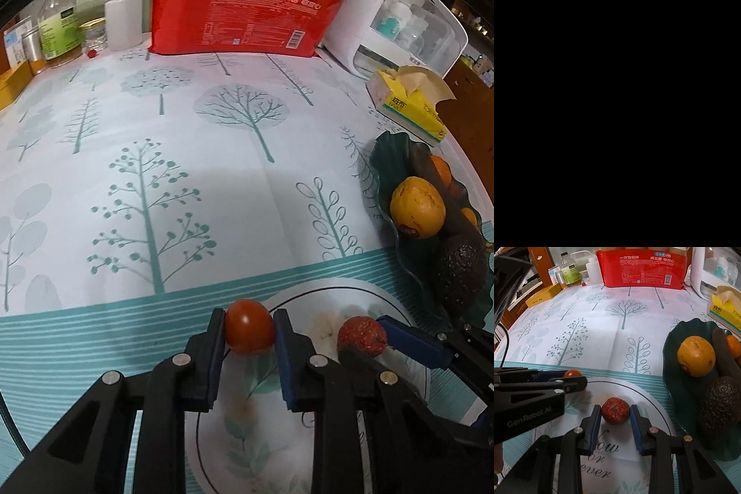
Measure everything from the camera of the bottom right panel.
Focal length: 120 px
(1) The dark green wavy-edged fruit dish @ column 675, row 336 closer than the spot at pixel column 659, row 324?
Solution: Yes
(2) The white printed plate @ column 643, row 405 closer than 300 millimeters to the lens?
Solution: Yes
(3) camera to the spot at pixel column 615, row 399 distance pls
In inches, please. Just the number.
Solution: 4.7
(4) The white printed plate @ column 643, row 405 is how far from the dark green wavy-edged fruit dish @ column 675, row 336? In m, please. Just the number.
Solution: 0.109
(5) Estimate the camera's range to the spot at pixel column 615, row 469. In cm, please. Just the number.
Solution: 9.7
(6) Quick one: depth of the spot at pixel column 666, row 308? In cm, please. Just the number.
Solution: 23.0
